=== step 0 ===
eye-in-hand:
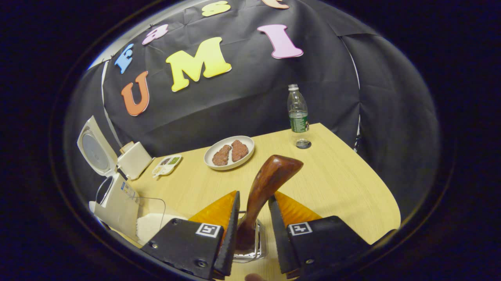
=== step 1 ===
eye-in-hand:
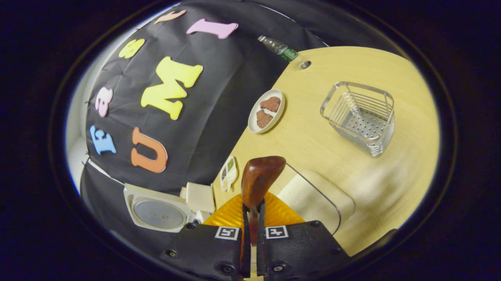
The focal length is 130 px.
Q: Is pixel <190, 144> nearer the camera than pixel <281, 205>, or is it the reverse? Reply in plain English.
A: Between pixel <190, 144> and pixel <281, 205>, the lens is nearest to pixel <281, 205>.
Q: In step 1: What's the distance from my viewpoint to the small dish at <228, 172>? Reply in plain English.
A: Relative to the camera, the small dish at <228, 172> sits at a depth of 573 mm.
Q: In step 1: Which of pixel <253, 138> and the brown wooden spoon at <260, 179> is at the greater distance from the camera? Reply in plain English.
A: In terms of distance to the camera, between pixel <253, 138> and the brown wooden spoon at <260, 179> the larger belongs to pixel <253, 138>.
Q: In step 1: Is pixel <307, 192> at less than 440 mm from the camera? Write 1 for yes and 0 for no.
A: 1
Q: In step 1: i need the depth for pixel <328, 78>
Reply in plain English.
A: Relative to the camera, pixel <328, 78> sits at a depth of 271 mm.
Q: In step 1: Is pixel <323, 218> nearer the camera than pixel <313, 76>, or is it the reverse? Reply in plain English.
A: Comparing how far pixel <323, 218> and pixel <313, 76> are from the camera, the nearer is pixel <323, 218>.
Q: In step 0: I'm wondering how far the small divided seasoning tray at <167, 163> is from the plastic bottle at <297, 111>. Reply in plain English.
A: distance from the plastic bottle at <297, 111> to the small divided seasoning tray at <167, 163> is roughly 616 mm
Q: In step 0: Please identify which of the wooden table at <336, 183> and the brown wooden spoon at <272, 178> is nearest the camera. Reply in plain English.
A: Between the wooden table at <336, 183> and the brown wooden spoon at <272, 178>, the one closer to the camera is the brown wooden spoon.
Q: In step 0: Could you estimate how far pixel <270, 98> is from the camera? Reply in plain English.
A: The camera is separated from pixel <270, 98> by 573 mm.
